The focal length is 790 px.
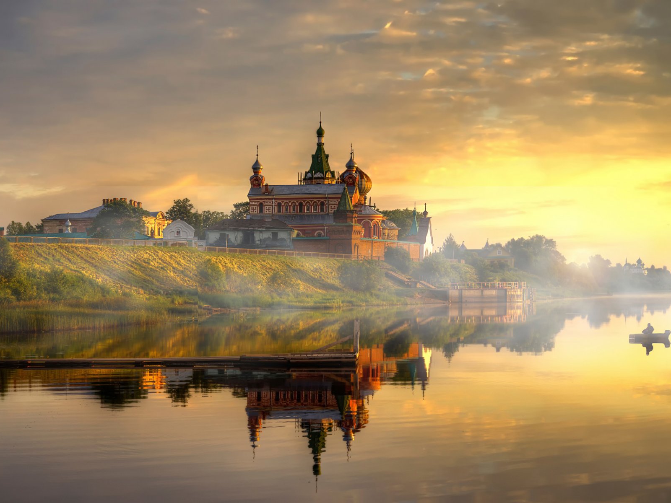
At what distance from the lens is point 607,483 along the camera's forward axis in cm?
1739

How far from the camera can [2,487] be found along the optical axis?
16455 millimetres

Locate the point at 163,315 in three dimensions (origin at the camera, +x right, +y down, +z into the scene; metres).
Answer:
(-12.94, 4.79, 59.19)

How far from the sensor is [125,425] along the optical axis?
72.0 ft

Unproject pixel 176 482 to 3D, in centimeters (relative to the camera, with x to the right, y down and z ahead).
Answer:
(-339, 493, 1676)

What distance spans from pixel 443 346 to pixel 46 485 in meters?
30.4

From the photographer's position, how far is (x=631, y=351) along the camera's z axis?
4412cm

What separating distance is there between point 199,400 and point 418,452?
29.8 feet

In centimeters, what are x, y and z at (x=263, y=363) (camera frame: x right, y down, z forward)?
(-299, 464, 3254)

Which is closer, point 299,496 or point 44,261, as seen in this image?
point 299,496

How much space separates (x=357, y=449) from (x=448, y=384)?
37.8 feet

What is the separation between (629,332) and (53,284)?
44304mm

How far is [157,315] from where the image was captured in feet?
192

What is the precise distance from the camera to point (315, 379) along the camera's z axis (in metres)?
30.6

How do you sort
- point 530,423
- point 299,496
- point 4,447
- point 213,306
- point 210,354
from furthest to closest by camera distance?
1. point 213,306
2. point 210,354
3. point 530,423
4. point 4,447
5. point 299,496

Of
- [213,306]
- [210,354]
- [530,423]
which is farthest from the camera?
[213,306]

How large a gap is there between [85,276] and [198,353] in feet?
130

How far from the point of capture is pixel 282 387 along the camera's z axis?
28.8 meters

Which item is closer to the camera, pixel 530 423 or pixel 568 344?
pixel 530 423

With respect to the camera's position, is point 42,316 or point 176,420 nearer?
point 176,420

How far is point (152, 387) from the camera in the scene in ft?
93.3

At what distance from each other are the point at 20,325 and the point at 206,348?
14085 millimetres

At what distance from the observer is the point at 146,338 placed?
148 ft
